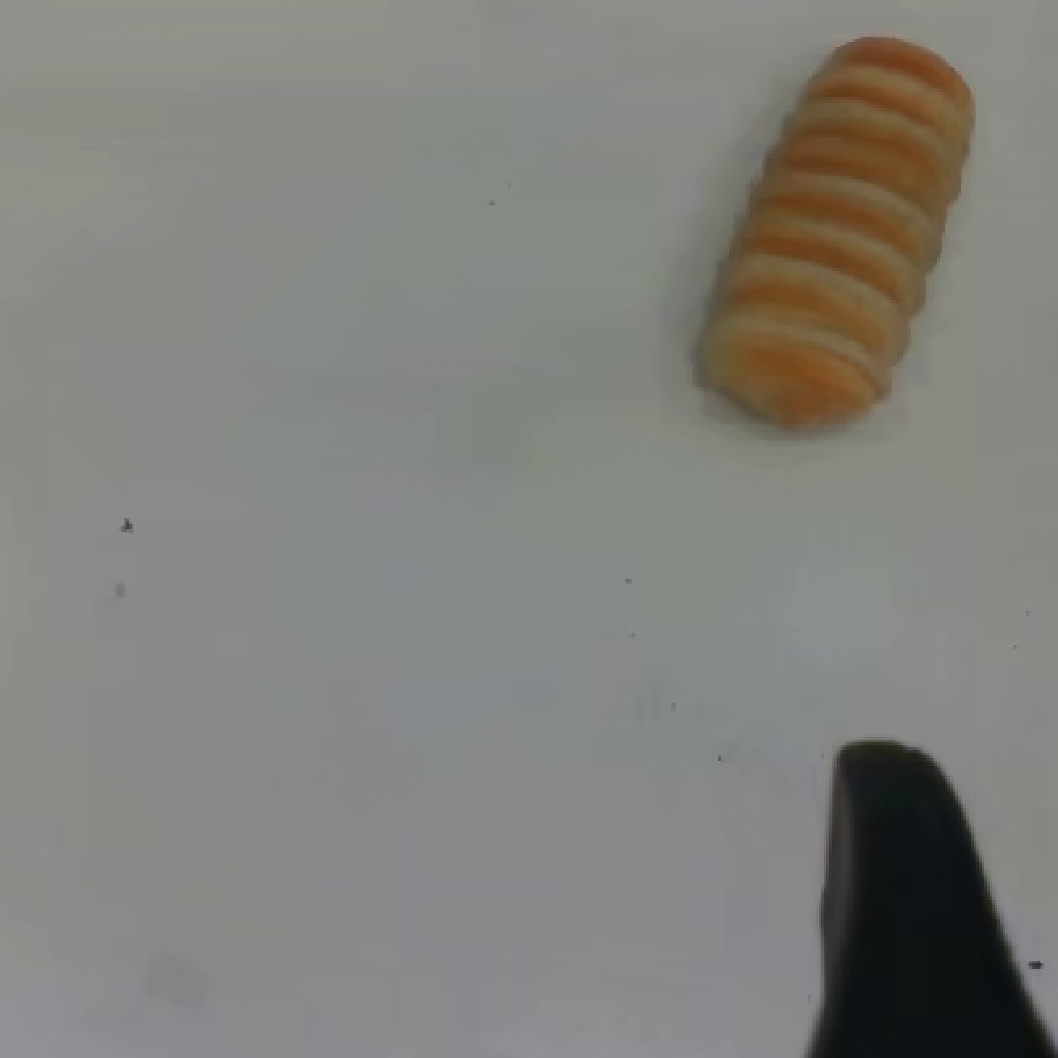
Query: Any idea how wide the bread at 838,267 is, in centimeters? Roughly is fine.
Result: 6 cm.
